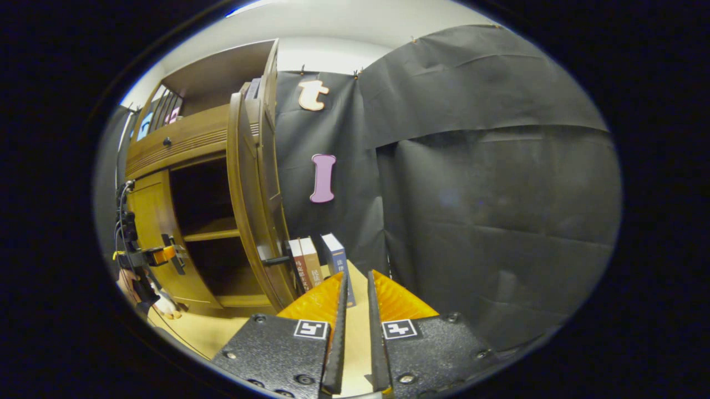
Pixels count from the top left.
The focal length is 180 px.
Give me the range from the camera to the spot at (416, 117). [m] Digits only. 0.72
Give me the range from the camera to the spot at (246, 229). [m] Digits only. 0.13
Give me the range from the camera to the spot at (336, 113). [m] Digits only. 1.10
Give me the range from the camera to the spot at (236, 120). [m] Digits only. 0.11
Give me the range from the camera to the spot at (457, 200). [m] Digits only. 0.62
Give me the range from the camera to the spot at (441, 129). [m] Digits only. 0.61
